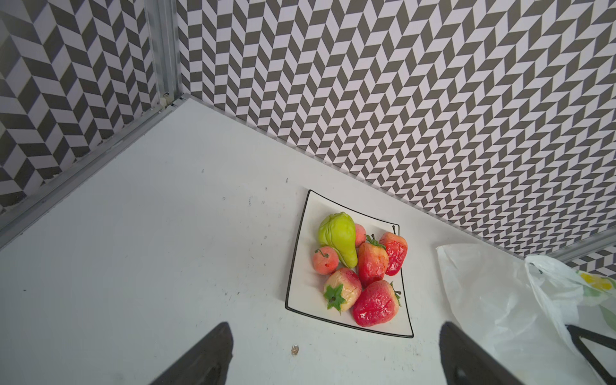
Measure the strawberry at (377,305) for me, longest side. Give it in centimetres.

7.5cm

